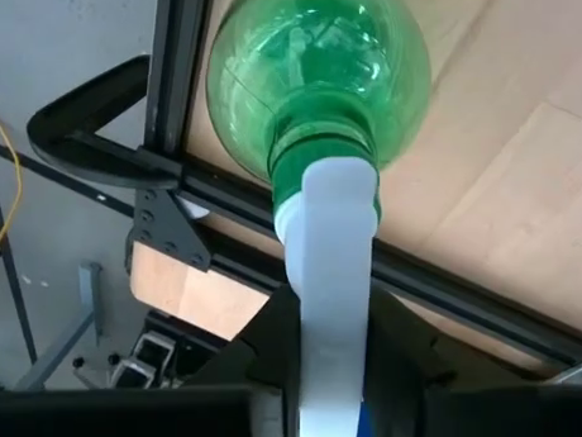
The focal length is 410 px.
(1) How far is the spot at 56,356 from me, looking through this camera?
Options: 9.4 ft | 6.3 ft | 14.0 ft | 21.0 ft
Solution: 6.3 ft
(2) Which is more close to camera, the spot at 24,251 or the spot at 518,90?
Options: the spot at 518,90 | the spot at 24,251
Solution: the spot at 518,90
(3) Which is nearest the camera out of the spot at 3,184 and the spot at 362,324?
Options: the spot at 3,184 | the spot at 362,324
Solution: the spot at 362,324
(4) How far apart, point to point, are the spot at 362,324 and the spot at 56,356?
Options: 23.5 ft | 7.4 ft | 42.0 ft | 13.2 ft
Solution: 7.4 ft
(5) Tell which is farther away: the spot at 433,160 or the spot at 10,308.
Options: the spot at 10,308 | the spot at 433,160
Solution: the spot at 10,308
